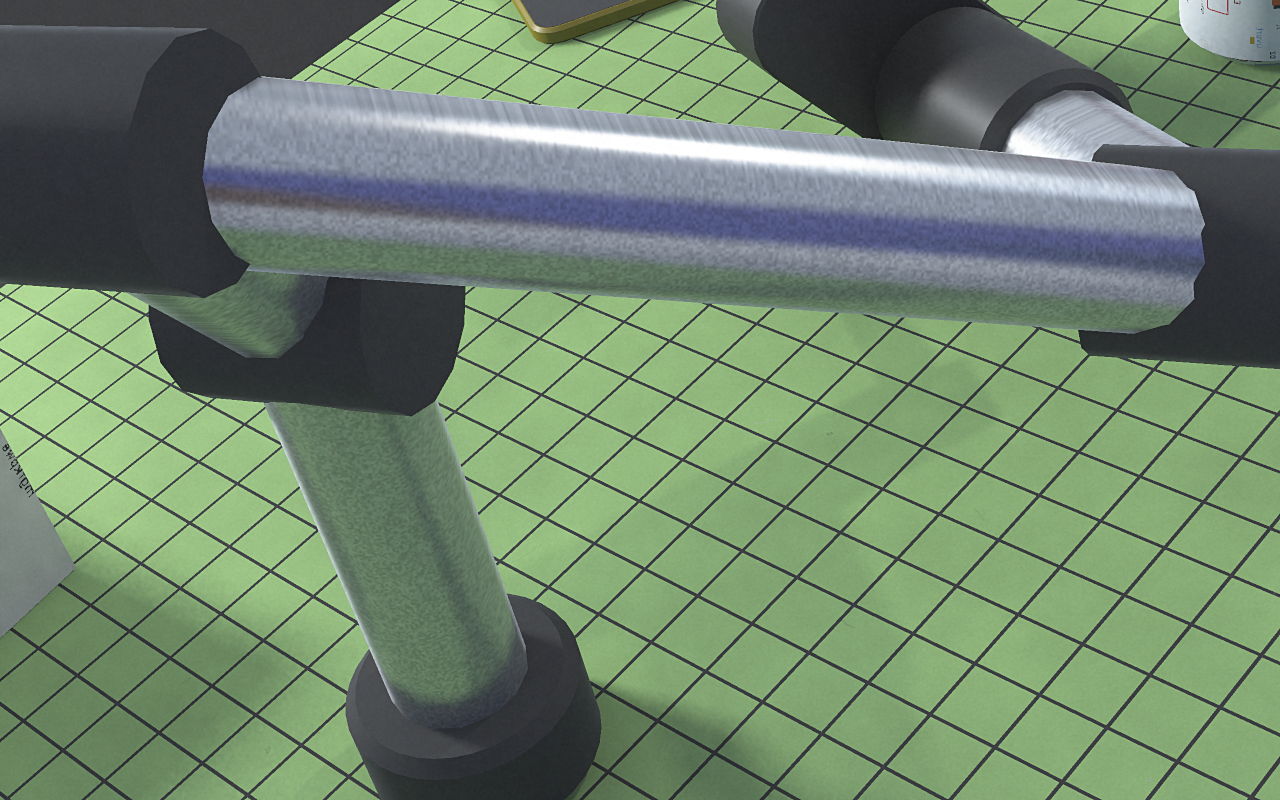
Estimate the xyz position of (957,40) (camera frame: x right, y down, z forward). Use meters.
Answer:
(0.089, -0.100, 0.595)

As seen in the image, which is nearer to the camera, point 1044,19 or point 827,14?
point 827,14

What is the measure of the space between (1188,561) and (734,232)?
0.761ft

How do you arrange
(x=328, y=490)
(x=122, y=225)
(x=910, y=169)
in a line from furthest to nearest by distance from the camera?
(x=328, y=490)
(x=910, y=169)
(x=122, y=225)

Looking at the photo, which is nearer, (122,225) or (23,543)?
(122,225)

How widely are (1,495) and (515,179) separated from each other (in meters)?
0.31

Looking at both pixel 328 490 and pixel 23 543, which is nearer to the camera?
pixel 328 490

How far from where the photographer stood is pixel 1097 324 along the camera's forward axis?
49.8 centimetres

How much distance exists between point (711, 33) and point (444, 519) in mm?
398

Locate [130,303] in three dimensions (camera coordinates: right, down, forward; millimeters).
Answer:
(-197, -37, 824)

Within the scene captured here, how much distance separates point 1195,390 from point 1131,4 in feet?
0.74

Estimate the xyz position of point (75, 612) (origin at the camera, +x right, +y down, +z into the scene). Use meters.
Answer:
(-0.185, 0.070, 0.699)

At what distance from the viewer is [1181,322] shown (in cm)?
49.8

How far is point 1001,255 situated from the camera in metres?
0.47

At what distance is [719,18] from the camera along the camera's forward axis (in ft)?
2.04

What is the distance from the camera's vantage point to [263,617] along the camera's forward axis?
67.9cm

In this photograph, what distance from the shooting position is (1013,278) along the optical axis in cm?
47.7

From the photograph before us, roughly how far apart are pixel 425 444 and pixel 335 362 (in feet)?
0.17

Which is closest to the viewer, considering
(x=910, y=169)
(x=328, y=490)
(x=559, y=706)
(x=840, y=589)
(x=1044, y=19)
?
(x=910, y=169)

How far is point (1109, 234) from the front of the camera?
1.582ft

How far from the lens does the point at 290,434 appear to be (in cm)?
51.5

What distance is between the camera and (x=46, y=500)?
0.74 meters

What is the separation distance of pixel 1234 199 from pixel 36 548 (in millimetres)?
405
